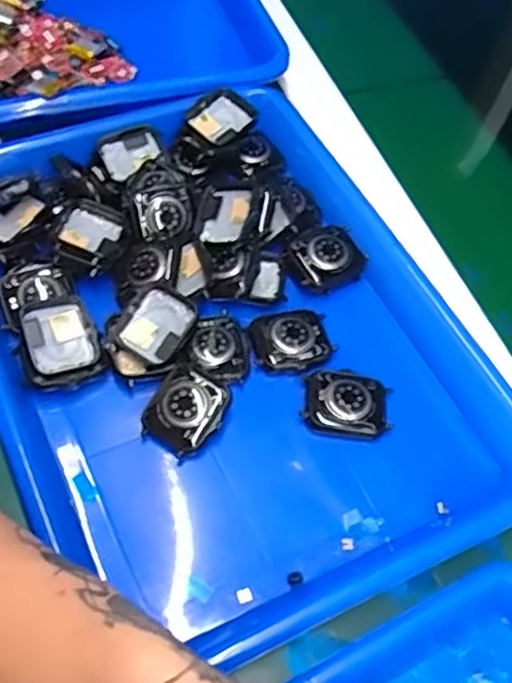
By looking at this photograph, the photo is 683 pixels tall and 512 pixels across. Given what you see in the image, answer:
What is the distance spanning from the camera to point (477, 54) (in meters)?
0.895

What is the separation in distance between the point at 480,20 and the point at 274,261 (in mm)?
606

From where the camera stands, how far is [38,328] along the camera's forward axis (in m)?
0.370

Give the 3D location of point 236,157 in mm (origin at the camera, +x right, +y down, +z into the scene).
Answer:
(-13, -120, 454)

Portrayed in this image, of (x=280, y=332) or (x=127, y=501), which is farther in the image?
(x=280, y=332)

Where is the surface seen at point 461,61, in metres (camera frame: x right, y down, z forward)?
(0.261, -0.356, 0.903)

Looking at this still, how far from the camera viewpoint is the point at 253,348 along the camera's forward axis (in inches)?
15.24

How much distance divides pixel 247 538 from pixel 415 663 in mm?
94

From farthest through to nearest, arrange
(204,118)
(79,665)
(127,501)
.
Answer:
(204,118), (127,501), (79,665)

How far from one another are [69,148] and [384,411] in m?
0.254

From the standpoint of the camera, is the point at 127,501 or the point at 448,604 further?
the point at 127,501

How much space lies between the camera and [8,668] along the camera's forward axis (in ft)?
0.776

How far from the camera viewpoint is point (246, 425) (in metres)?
0.366

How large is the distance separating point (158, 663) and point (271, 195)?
286 mm

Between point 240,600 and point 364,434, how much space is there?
111 mm

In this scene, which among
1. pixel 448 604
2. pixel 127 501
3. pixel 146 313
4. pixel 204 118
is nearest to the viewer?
pixel 448 604

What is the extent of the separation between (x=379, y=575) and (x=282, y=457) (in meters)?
0.079

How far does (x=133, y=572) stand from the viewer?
1.071 feet

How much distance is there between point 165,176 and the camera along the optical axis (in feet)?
1.426

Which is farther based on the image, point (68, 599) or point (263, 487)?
point (263, 487)

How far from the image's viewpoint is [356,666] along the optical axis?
0.293 meters

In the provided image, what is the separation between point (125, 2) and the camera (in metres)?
0.603

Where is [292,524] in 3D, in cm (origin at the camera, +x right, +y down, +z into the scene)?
(1.8, 9.2, 34.4)
